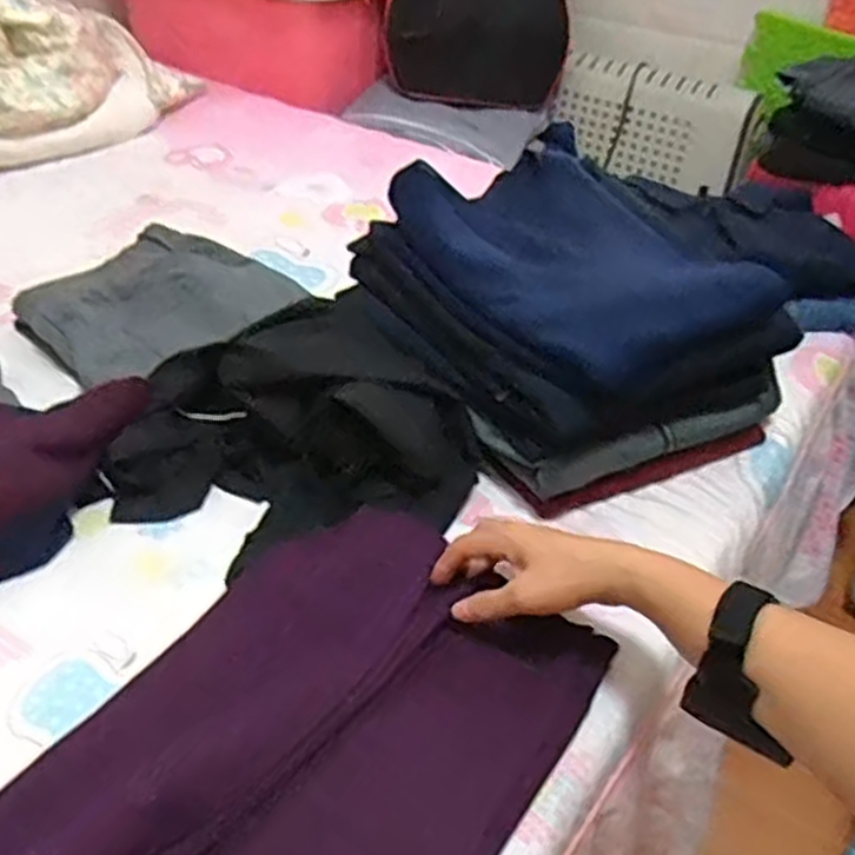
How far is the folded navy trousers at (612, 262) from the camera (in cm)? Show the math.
Edges: (402, 169), (706, 343)
True size ≈ 31.4 cm
Size in pixels = sqrt((706 - 402)^2 + (343 - 169)^2) = 350 px
Focal length ≈ 850 px
Depth = focal length * true size / size in pixels = 850 * 31.4 / 350 = 76.3 cm
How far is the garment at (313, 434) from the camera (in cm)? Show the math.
Edges: (105, 477), (456, 395)
True size ≈ 29.7 cm
Size in pixels = sqrt((456 - 105)^2 + (477 - 395)^2) = 360 px
Depth = focal length * true size / size in pixels = 850 * 29.7 / 360 = 70.1 cm
